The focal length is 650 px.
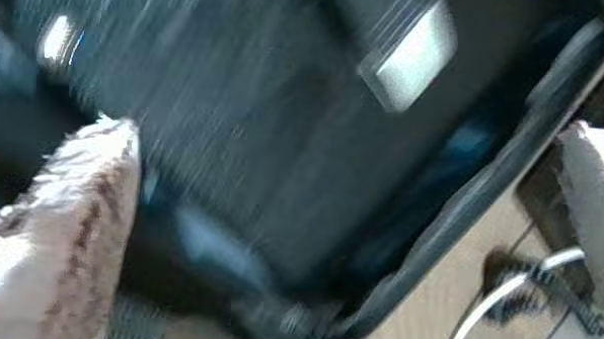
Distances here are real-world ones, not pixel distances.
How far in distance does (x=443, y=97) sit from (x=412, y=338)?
1.125 ft

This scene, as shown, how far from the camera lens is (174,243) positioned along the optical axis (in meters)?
0.197

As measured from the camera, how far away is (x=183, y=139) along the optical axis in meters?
0.190

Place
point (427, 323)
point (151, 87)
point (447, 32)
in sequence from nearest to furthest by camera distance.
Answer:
point (151, 87)
point (447, 32)
point (427, 323)

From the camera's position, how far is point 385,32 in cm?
21.3

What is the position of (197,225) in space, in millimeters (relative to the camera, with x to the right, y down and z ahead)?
(-33, 17, 203)

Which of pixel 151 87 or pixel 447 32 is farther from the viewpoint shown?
pixel 447 32

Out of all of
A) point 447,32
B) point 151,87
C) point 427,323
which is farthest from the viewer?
point 427,323

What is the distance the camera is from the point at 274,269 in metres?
0.228

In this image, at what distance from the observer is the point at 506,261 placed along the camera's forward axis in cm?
57.7

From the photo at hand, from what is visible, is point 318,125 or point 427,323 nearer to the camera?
point 318,125

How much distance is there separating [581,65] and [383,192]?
9.8 cm

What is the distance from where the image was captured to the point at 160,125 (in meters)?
0.184

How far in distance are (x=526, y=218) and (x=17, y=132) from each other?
0.492 m

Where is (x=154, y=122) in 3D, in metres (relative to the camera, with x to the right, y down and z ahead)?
(-0.042, -0.013, 0.183)

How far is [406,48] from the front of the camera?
22.2 centimetres

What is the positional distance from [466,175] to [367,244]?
4.8cm

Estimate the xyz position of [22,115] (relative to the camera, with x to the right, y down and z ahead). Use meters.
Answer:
(-0.070, -0.013, 0.162)

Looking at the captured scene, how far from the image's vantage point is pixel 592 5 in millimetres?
265

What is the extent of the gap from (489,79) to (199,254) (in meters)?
0.137

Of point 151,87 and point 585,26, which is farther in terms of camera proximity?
point 585,26

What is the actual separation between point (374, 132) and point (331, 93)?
27 millimetres

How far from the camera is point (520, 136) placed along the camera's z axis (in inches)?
10.13
